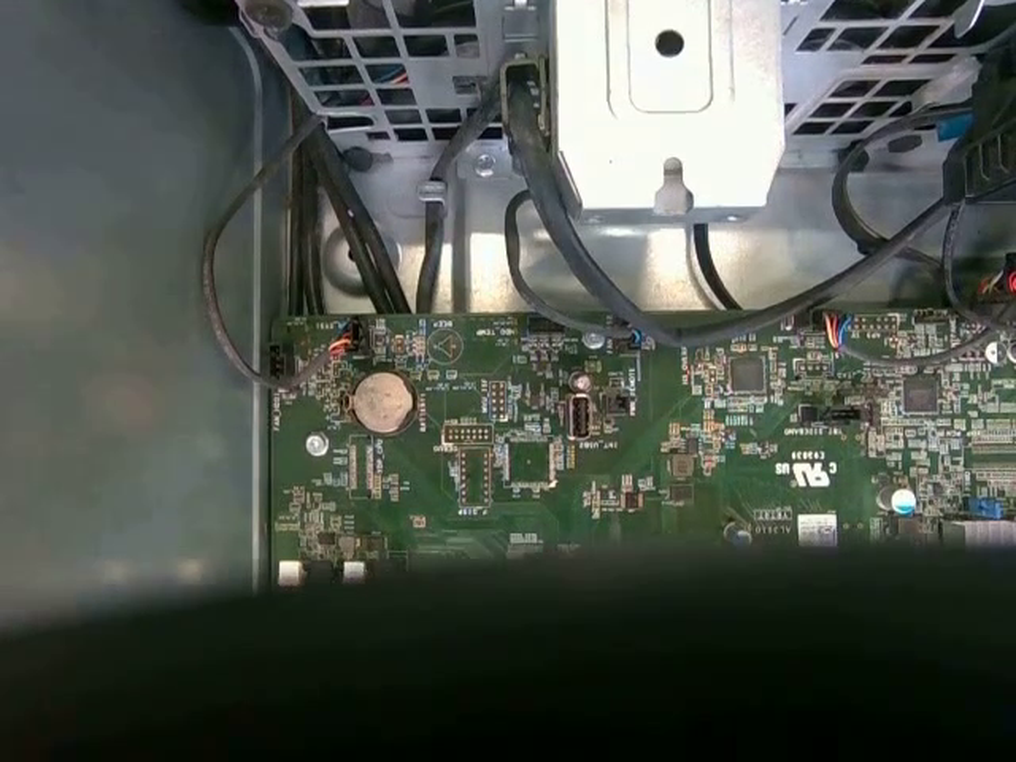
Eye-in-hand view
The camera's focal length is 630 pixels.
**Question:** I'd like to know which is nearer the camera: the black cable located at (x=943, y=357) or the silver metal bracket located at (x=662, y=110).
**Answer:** silver metal bracket

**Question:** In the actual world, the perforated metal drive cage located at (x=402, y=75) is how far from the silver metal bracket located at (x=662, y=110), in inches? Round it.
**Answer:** 3

